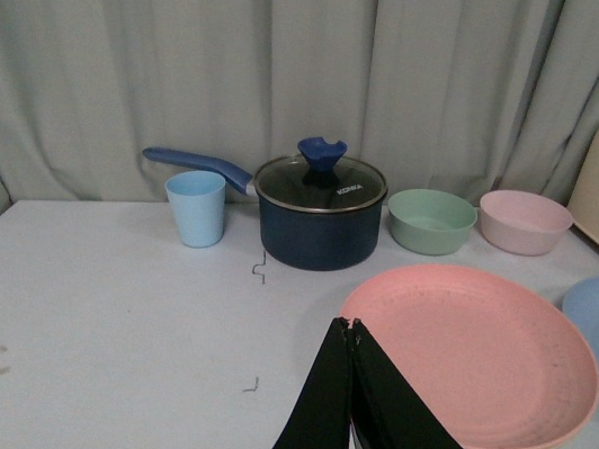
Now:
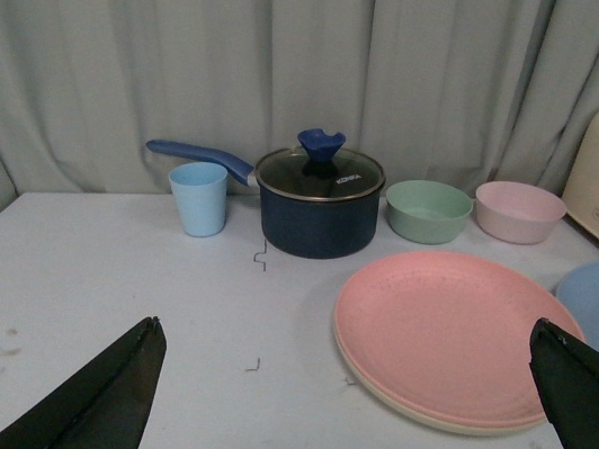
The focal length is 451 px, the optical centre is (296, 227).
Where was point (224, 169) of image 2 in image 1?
[222, 178]
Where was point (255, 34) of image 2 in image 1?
[254, 40]
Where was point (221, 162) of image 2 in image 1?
[219, 171]
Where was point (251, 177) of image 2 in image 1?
[250, 186]
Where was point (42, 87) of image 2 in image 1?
[36, 93]
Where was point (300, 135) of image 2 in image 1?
[300, 144]
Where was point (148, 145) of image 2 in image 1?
[144, 153]
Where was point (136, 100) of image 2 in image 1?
[133, 107]
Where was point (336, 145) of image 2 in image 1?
[337, 154]
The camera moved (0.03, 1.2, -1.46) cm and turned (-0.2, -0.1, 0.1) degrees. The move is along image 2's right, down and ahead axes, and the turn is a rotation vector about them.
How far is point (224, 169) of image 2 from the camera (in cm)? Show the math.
In image 1: (222, 178)
Lens distortion: small
Corrected for the turn = (222, 178) rotated by (0.2, 0.1, -0.1) degrees = (223, 177)
Shift in y = 177 - 169 = 8 px, too small to triangulate
Depth ≈ 60.8 cm
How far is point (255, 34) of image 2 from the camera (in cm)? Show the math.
In image 1: (254, 40)
Lens distortion: small
Corrected for the turn = (254, 40) rotated by (0.2, 0.1, -0.1) degrees = (254, 38)
Shift in y = 38 - 34 = 4 px, too small to triangulate
Depth ≈ 56.5 cm
